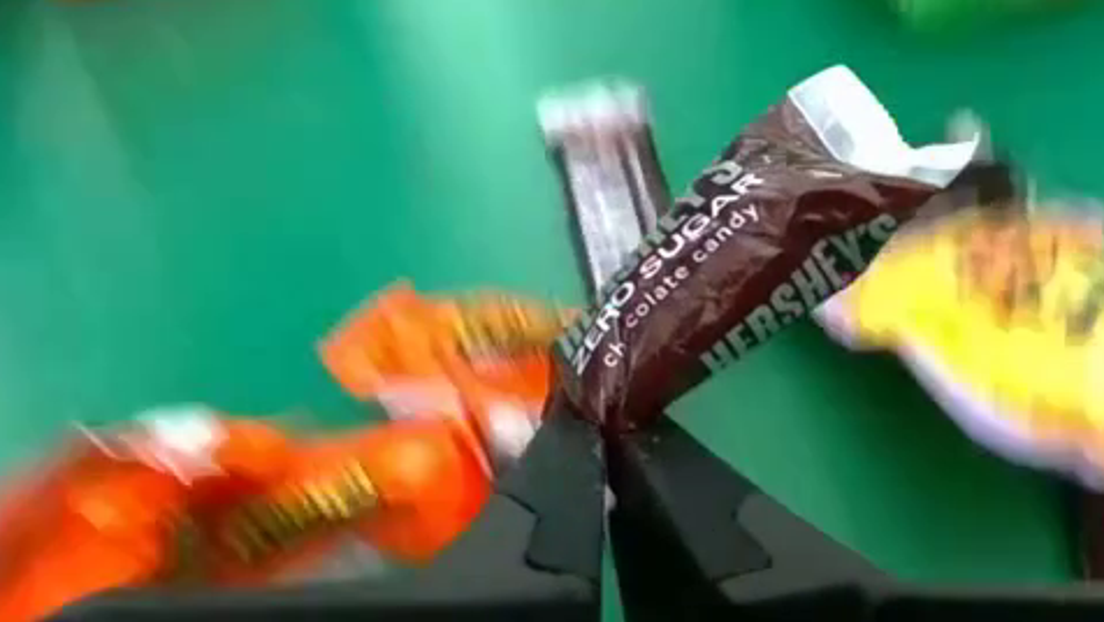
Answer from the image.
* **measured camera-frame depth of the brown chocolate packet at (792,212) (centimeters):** 9
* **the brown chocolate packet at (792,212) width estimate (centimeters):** 2
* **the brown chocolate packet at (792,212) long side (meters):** 0.05
